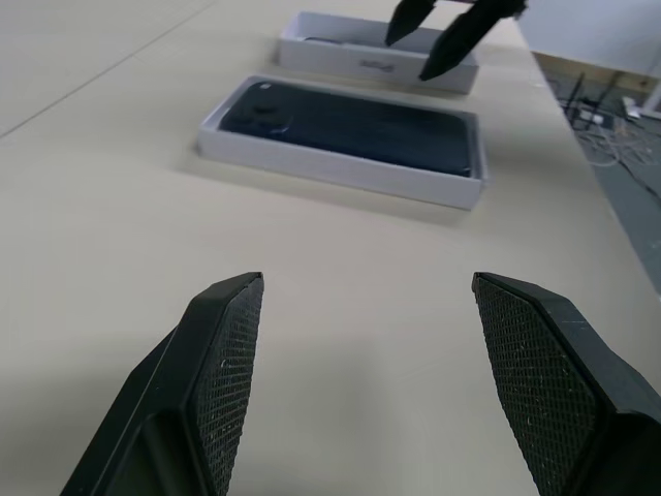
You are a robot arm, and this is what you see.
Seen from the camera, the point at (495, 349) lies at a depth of 3.6 inches.
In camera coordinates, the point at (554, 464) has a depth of 2.6 inches.
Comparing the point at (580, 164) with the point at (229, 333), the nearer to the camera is the point at (229, 333).
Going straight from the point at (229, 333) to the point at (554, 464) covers 2.3 inches.
